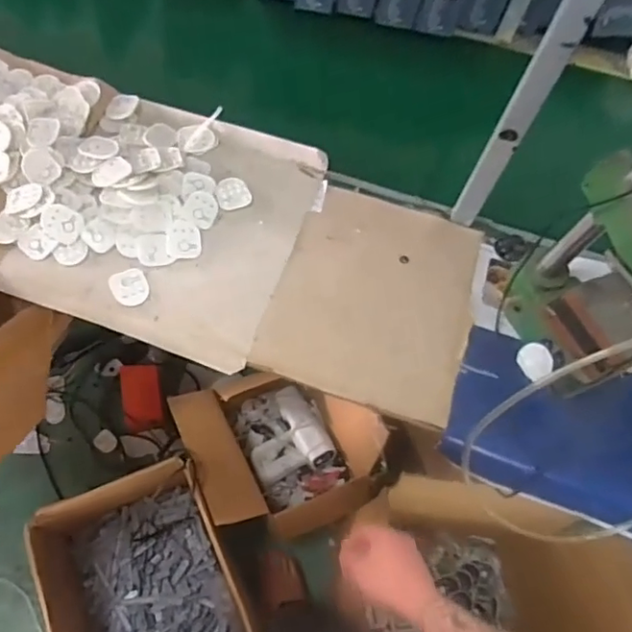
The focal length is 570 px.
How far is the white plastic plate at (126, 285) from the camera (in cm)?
83.0
